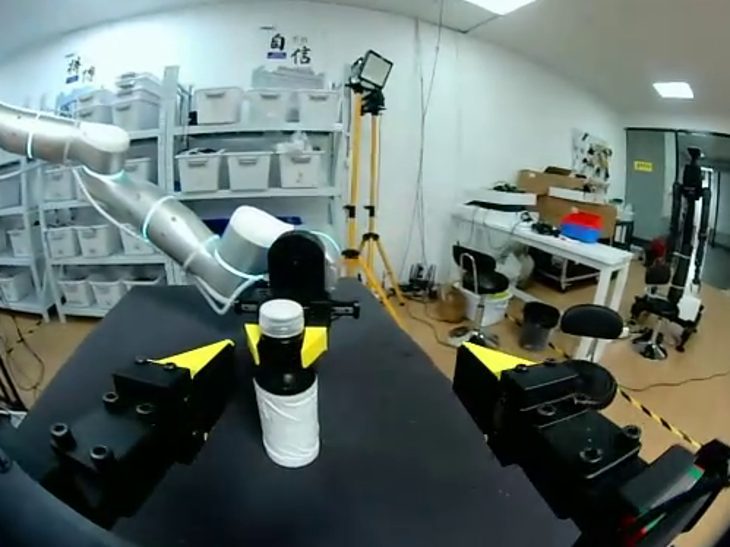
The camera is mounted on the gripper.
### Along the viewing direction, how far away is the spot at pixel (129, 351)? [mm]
440 mm

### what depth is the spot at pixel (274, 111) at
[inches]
67.2 in

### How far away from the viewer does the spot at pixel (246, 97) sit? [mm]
1598 mm

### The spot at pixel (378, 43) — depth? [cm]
209.9 cm

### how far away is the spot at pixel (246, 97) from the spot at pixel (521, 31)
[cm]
259.0 cm

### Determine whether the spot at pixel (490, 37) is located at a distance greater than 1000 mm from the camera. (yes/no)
yes

